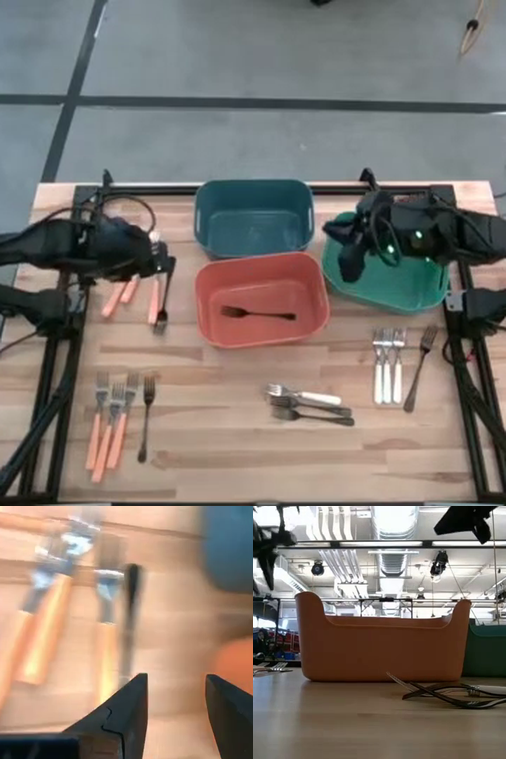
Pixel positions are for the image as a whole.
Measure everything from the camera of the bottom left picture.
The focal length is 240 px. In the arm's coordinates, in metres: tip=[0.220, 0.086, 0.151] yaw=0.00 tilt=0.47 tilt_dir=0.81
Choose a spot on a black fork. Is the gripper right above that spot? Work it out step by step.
Black fork: at (131, 602)
Spot straight below the gripper: (117, 658)
Gap right in the picture ~ 0.015 m
Gap up in the picture ~ 0.059 m
Picture right, in the arm's axes = (cos(yaw), sin(yaw)) = (cos(0.00), sin(0.00)) = (1.000, 0.000)
Picture up, in the arm's axes = (-sin(yaw), cos(yaw)) = (0.000, 1.000)
Move = gap right * picture right + gap up * picture up = 0.015 * (1.000, 0.000) + 0.059 * (0.000, 1.000) = (0.015, 0.059) m
Target = tip + move = (0.220, 0.086) + (0.015, 0.059) = (0.235, 0.145) m
Length of the move = sqrt(0.015**2 + 0.059**2) = 0.061 m
Lined up (within 0.02 m)? 0.061 >= 0.02, so no
